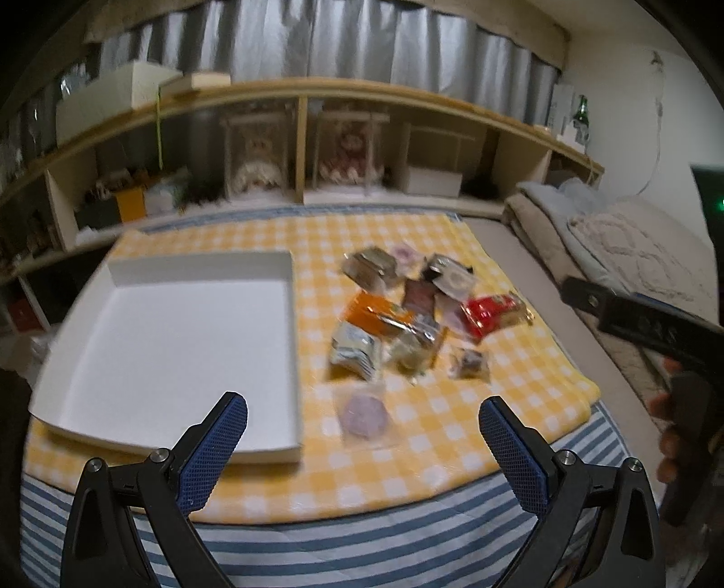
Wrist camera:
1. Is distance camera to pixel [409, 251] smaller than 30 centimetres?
no
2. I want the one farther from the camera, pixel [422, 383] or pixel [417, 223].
pixel [417, 223]
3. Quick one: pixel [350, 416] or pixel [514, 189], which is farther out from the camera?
pixel [514, 189]
